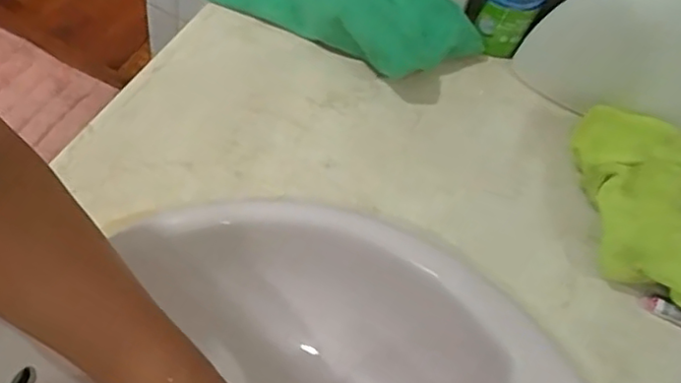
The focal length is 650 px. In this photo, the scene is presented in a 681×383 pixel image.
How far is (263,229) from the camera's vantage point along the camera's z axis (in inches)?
19.46

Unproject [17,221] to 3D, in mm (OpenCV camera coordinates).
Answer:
(-163, 15, 310)

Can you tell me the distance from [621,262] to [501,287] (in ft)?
0.303

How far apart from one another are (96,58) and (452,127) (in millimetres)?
1308

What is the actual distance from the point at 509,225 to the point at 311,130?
180 mm

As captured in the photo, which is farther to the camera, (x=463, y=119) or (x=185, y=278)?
(x=463, y=119)

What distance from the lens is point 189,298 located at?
1.648ft

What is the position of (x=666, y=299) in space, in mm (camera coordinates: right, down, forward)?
(245, 82, 529)

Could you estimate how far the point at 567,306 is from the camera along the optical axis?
518 mm

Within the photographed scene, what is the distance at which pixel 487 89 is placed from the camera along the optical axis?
2.031 feet

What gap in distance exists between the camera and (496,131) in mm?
594

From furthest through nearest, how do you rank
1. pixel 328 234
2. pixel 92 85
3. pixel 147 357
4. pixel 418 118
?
pixel 92 85 → pixel 418 118 → pixel 328 234 → pixel 147 357

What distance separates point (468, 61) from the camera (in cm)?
63.0

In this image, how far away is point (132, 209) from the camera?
18.81 inches

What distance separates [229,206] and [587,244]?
0.287 metres

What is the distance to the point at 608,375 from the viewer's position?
49.8 cm

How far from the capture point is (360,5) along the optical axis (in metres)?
0.590

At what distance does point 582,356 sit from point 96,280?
0.352 meters

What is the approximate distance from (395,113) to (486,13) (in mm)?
133

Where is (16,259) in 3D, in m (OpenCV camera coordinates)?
(-0.166, 0.035, 0.315)

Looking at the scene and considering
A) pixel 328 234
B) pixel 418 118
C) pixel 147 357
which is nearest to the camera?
pixel 147 357

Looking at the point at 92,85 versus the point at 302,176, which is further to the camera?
the point at 92,85

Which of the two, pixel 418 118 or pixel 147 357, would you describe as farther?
pixel 418 118
